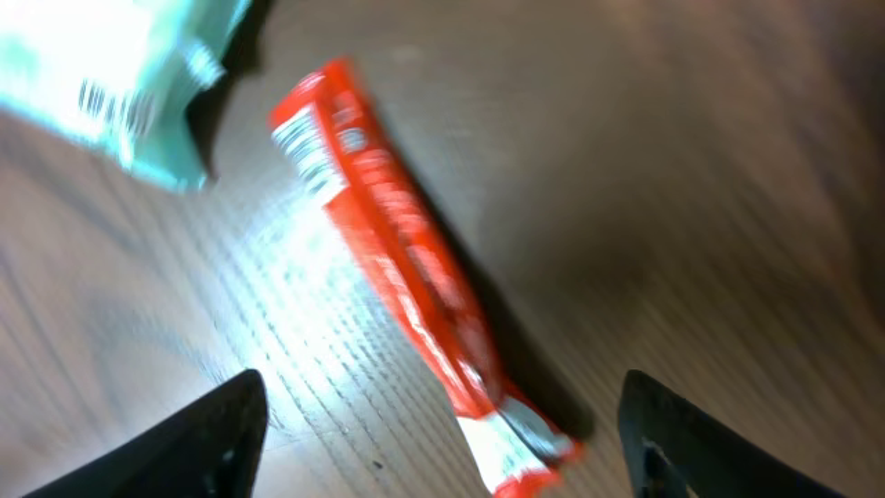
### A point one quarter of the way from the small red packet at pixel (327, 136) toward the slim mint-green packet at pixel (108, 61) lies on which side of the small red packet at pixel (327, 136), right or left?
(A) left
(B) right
(A) left

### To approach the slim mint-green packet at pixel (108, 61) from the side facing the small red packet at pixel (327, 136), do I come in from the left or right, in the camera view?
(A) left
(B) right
(B) right

